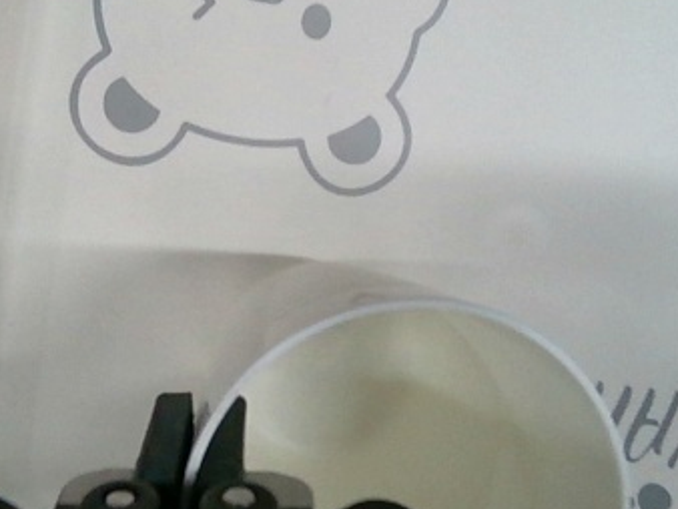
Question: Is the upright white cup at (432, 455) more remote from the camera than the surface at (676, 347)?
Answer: no

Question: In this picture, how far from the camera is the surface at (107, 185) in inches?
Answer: about 8.0 inches

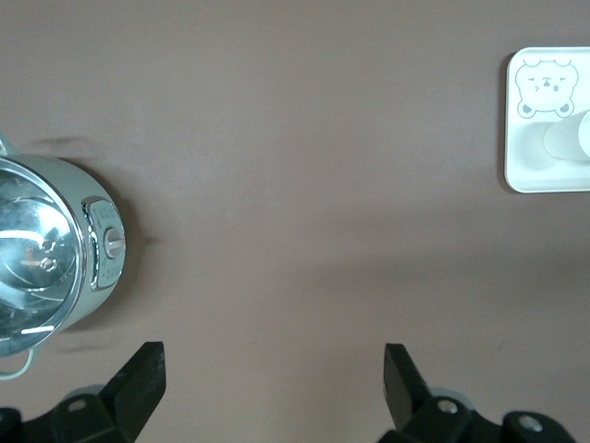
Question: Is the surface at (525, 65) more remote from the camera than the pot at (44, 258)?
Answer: yes

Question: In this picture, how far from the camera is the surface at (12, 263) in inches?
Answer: about 19.3 inches

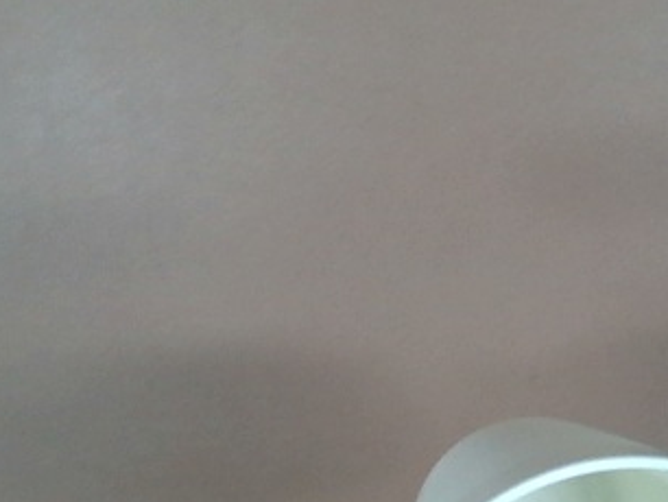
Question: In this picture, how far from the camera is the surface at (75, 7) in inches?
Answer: about 13.4 inches

